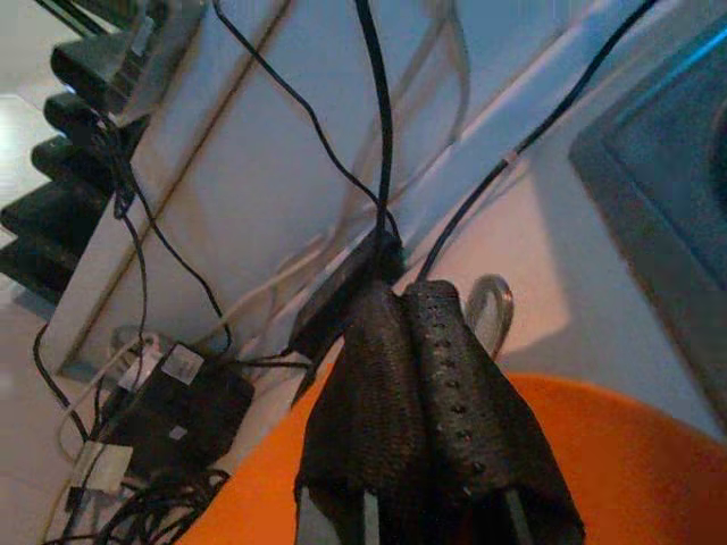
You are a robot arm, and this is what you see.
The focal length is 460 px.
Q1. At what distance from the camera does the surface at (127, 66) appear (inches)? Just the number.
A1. 12.0

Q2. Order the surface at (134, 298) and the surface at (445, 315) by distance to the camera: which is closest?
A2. surface at (445, 315)

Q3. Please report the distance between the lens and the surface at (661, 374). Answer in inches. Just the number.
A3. 5.8

